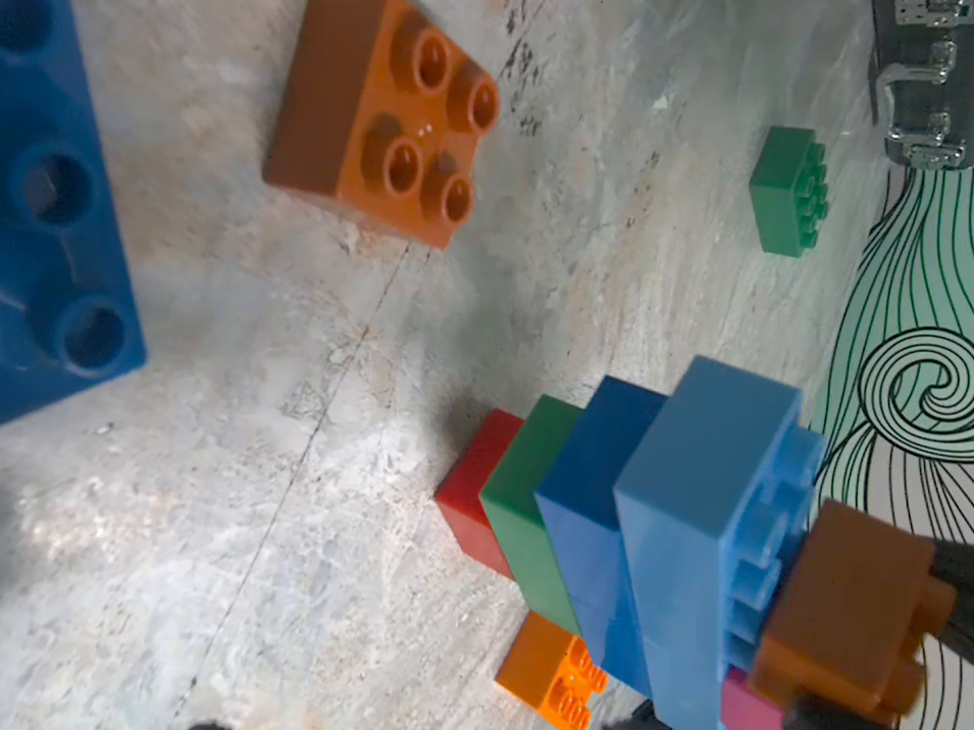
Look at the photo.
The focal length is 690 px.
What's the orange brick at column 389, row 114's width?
Roughly 3.6 centimetres
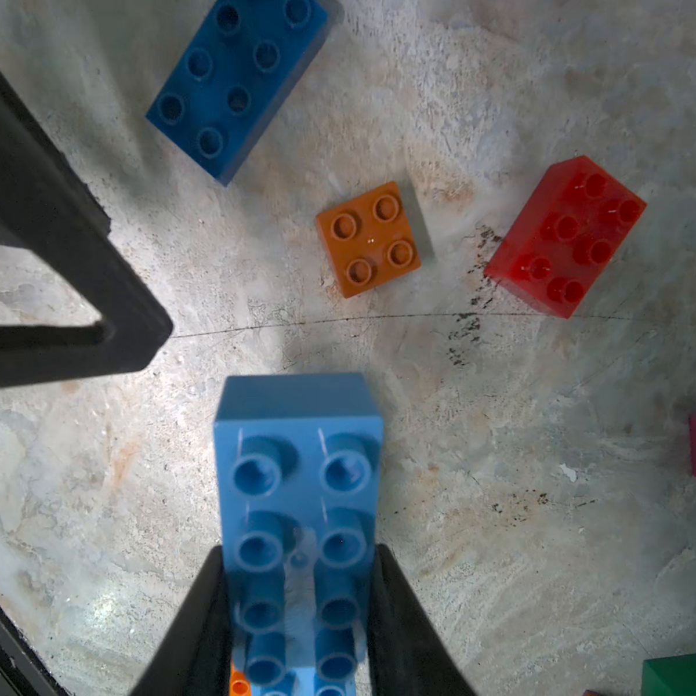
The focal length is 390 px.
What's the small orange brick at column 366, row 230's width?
Roughly 3.2 centimetres
